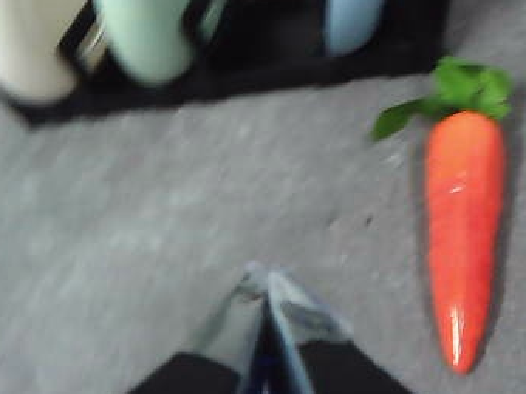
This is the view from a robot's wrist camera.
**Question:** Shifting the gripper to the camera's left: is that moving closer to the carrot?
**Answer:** no

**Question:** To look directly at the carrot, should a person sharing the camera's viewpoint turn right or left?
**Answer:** right

